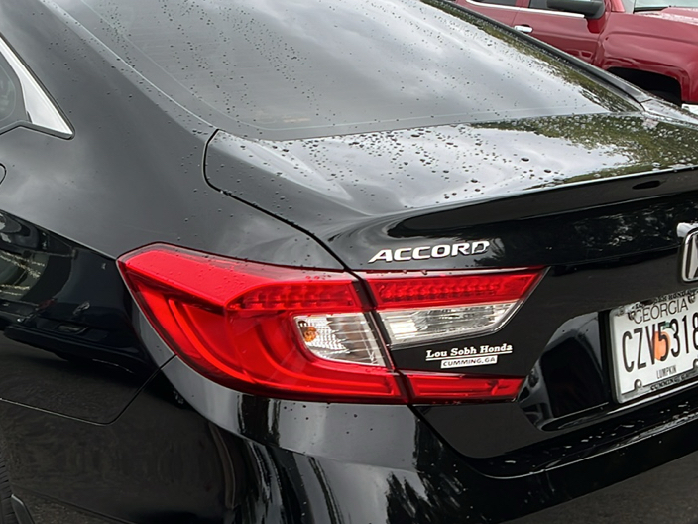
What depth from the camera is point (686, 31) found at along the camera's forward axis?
7.65 metres

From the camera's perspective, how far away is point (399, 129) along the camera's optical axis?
2.20 metres

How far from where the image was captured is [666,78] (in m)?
7.77

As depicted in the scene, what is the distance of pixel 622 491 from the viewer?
195 centimetres

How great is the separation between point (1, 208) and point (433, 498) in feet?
3.45

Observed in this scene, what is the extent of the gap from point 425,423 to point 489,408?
4.9 inches

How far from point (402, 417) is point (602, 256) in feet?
1.57

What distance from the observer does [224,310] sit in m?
1.66

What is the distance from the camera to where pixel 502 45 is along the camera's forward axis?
297 centimetres

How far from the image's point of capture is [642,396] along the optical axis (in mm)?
2017

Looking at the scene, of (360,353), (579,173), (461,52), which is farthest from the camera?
(461,52)

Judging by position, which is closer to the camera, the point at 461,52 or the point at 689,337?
the point at 689,337

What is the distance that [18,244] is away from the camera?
201 centimetres

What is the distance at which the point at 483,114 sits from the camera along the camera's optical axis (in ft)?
7.77

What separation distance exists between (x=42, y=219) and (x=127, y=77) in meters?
0.36

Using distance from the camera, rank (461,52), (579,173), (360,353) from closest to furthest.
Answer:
(360,353), (579,173), (461,52)

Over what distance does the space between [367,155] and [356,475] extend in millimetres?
633

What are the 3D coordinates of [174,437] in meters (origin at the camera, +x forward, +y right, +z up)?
(1.73, -0.30, -0.30)

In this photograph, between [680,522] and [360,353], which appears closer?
[360,353]

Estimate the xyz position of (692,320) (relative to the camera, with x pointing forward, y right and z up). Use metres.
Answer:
(2.11, 0.66, -0.11)

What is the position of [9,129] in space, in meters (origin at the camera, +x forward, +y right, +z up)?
(2.21, -0.74, 0.29)

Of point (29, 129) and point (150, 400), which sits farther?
point (29, 129)

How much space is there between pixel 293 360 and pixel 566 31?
7.51 m
